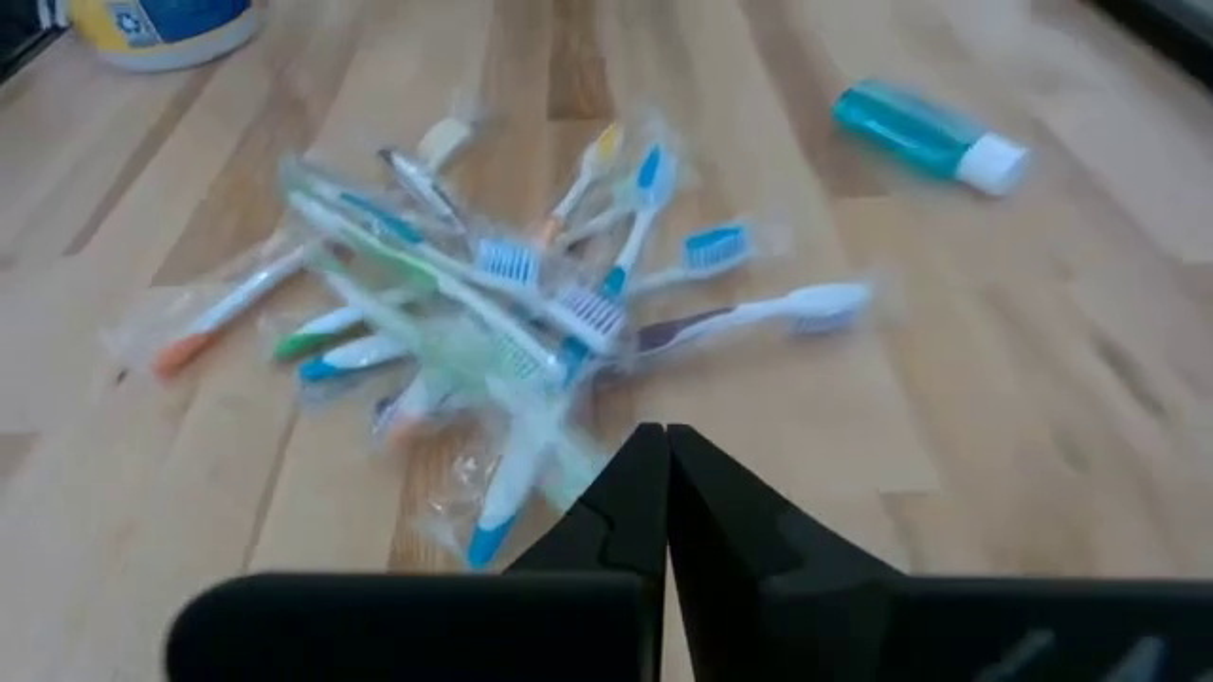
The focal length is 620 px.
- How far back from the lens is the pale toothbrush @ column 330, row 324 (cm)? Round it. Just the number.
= 24
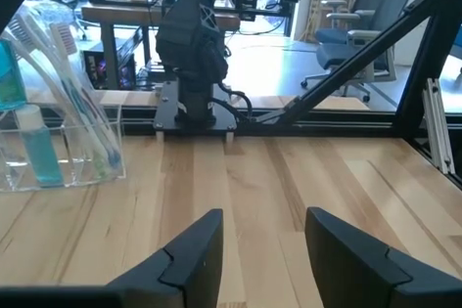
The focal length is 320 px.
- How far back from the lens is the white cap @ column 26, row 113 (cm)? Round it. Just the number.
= 33
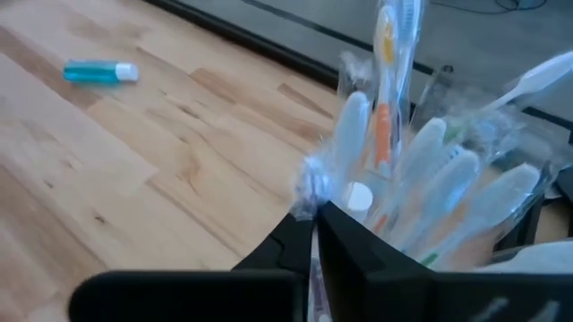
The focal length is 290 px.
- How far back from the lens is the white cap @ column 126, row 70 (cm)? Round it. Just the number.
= 39
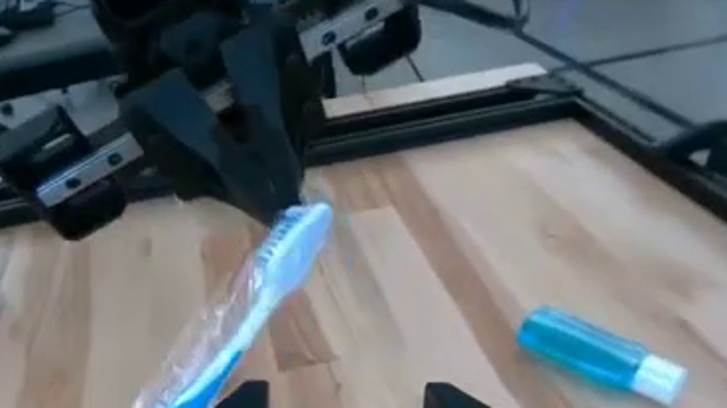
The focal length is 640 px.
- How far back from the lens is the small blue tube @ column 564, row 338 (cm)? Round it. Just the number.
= 39
